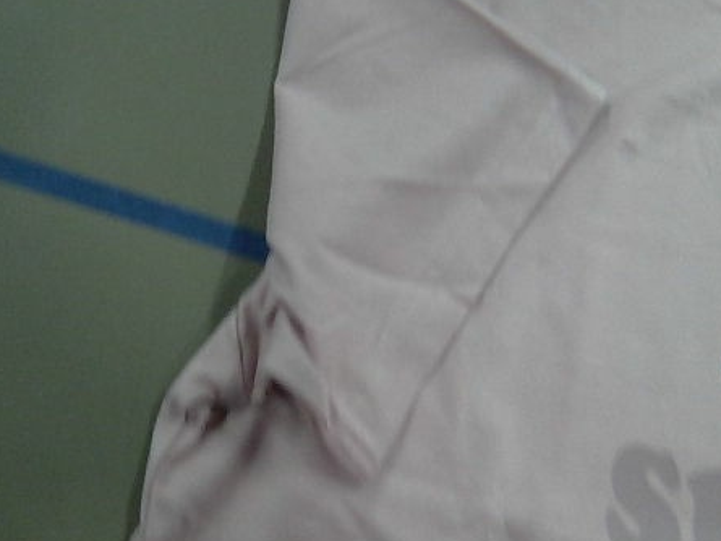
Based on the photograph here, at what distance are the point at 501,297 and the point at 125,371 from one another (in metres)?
0.134

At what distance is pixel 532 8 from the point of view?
0.328 meters

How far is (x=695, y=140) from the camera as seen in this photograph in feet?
1.059

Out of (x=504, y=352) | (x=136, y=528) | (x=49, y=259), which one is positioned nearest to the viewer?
(x=136, y=528)

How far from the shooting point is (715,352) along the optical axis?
0.289 meters

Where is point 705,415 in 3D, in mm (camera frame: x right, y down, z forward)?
(123, 52, 278)

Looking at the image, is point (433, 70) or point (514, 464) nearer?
point (514, 464)

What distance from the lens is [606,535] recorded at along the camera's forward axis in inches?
9.98

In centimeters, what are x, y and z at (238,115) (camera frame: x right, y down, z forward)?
(-4.5, -5.8, 28.0)

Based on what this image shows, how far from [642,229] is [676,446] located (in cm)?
8.3

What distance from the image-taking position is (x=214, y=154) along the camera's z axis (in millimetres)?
273

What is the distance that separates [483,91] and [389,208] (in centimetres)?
6.9

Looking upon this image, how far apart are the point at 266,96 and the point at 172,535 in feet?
0.529

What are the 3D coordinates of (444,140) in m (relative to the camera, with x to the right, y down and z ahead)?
(0.032, -0.050, 0.294)

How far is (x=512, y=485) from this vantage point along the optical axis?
251 mm

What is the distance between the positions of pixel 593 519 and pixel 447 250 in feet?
0.339

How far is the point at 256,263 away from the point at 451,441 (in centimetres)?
8.9

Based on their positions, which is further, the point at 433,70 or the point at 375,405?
the point at 433,70

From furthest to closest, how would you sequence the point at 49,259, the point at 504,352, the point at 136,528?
the point at 504,352 → the point at 49,259 → the point at 136,528

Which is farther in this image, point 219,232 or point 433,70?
point 433,70

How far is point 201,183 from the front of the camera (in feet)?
0.877

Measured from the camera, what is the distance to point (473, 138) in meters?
0.298

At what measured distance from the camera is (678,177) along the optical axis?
1.029ft
